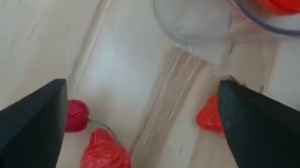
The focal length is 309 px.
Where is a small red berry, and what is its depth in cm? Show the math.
Position in the image: (77, 116)
Endpoints: (76, 100), (76, 132)
Span in pixels = 132 - 100 = 32 px
Physical span: about 2.0 cm
Distance from the camera = focal length * physical span / span in pixels = 309 * 2.0 / 32 = 19.3 cm
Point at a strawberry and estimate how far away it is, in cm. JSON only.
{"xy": [104, 156], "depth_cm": 18.4}
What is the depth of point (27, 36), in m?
0.206
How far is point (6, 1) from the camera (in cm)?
20.7
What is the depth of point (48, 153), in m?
0.086
